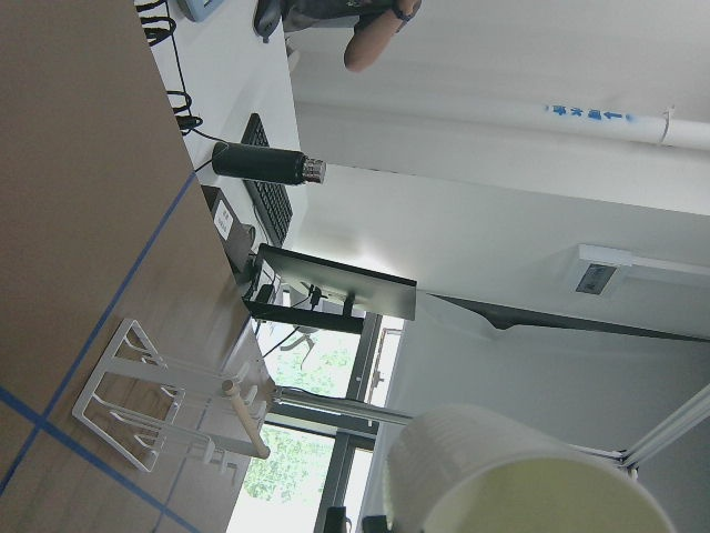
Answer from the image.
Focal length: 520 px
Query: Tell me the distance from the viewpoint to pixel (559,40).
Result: 2.42 metres
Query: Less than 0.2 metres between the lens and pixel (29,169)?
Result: No
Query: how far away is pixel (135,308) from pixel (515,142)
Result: 2.14 metres
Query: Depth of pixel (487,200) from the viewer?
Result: 2.37 metres
